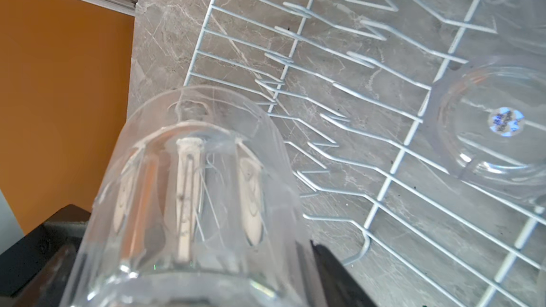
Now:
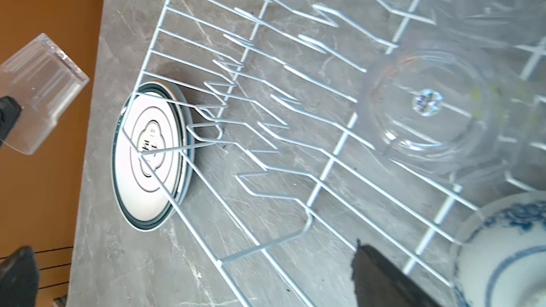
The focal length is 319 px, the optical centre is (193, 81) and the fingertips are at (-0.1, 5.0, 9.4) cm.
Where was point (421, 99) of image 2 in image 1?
[498, 118]
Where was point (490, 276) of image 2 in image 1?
out of view
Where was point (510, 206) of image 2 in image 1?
out of view
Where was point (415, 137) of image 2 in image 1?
[495, 159]
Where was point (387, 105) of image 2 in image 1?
[458, 124]
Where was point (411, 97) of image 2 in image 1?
[486, 115]
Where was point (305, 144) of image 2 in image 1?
[358, 164]
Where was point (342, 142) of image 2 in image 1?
[399, 160]
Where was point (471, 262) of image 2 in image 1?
out of view
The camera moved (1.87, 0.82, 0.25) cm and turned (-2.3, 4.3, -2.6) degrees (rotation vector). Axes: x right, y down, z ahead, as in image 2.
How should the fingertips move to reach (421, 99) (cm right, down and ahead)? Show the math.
Match in image 1: (498, 118)
Lens distortion: small
Without the rotation = (498, 118) rotated by (2.3, -4.3, 2.6) degrees = (452, 115)
Disparity in x = 452 − 421 = 31 px
Pixels from centre = 452 − 193 = 259 px
Depth = (focal length × move right − pixels from centre × move ahead) / disparity = (319 × 1.87 − 259 × 0.25) / 31 = (596.53 − 64.75) / 31 = 531.78 / 31 = 17.2 cm
Right of the camera = (x − centre x) × depth / focal length = (421 − 193) × 17.2 / 319 = 12.3 cm
Down from the camera = (y − centre y) × depth / focal length = (99 − 81) × 17.2 / 319 = 1.0 cm
Offset = (right, down, depth) − fingertips = (12.3, 1.0, 17.2) − (-0.1, 5.0, 9.4) = (12.4, -4.0, 7.8) cm
If I closed now, would that point be between the fingertips? no
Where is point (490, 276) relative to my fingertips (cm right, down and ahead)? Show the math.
Match in image 1: out of view, so can't triangulate
Depth ≈ 16.9 cm
Right of the camera ≈ 15.8 cm
Down from the camera ≈ 9.7 cm
Offset = (right, down, depth) − fingertips = (15.8, 9.7, 16.9) − (-0.1, 5.0, 9.4) = (15.9, 4.7, 7.5) cm
If I closed now, would that point be between the fingertips? no
